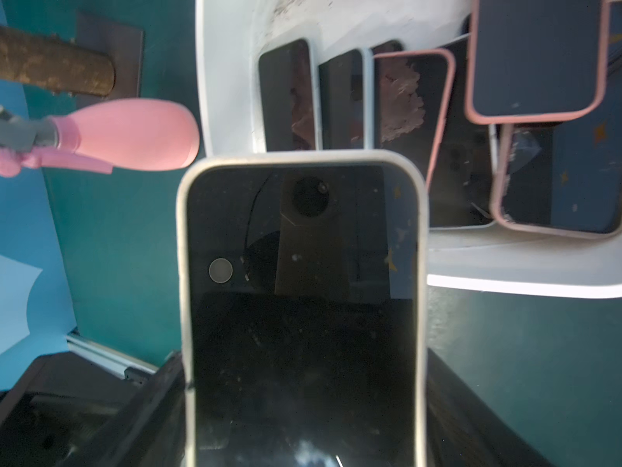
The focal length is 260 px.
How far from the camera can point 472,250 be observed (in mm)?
236

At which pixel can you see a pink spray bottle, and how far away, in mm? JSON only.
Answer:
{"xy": [128, 135], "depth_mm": 250}

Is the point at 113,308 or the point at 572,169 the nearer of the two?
the point at 572,169

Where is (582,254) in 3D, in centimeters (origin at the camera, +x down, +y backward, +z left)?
(1.4, -20.2, -19.2)

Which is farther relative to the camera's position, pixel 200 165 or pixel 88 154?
pixel 88 154

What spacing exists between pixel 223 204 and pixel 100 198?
20.08 inches

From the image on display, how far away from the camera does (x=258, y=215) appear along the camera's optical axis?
2.96 inches

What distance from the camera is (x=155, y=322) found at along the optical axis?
466 mm

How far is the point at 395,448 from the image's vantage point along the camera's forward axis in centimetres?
8.4

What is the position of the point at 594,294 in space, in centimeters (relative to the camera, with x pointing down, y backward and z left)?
(3.6, -18.2, -17.9)

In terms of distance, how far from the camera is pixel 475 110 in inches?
7.84

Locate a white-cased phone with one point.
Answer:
(302, 282)

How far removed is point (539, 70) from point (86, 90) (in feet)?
1.615

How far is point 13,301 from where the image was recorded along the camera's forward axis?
0.491 meters

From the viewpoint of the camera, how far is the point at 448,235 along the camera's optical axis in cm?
25.1

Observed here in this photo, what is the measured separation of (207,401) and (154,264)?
1.391 ft

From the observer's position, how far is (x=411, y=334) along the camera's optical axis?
0.265ft

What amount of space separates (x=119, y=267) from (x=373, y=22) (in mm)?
531

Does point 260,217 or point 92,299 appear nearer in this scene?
point 260,217
